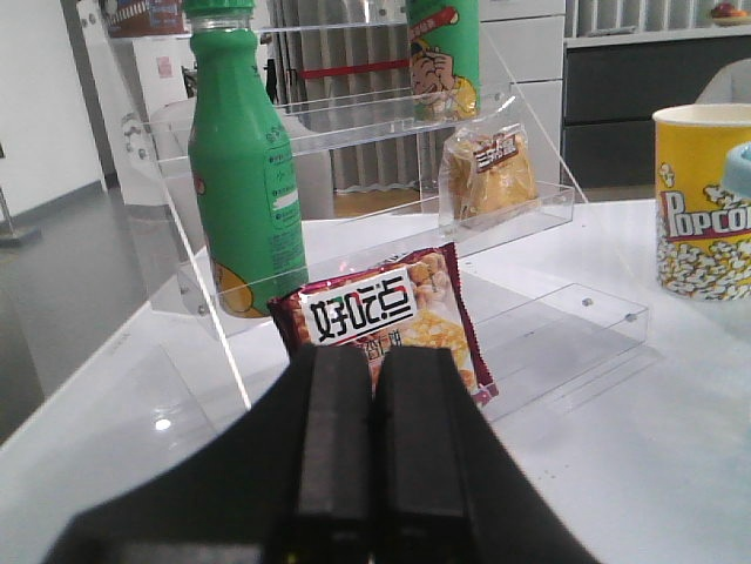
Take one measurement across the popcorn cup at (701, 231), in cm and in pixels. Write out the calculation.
Physical span: about 19.6 cm
Edge pixels: (701, 105), (701, 300)
Span in the image = 300 - 105 = 195 px
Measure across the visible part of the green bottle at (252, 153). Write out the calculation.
Physical span: about 6.4 cm
Edge pixels: (190, 163), (291, 148)
Span in the image = sqrt((291 - 190)^2 + (163 - 148)^2) = 102 px
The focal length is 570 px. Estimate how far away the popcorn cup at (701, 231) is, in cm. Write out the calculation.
Depth = focal length * physical span / span in the image = 570 * 19.6 / 195 = 57.3 cm
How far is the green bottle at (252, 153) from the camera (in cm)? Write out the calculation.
Depth = focal length * physical span / span in the image = 570 * 6.4 / 102 = 35.8 cm
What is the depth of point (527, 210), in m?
0.51
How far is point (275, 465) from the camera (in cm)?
7.6
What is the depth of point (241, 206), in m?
0.36
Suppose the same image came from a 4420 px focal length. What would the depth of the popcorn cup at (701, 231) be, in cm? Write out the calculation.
Depth = focal length * physical span / span in the image = 4420 * 19.6 / 195 = 444.3 cm
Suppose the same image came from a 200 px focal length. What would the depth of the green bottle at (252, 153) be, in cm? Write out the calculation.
Depth = focal length * physical span / span in the image = 200 * 6.4 / 102 = 12.5 cm
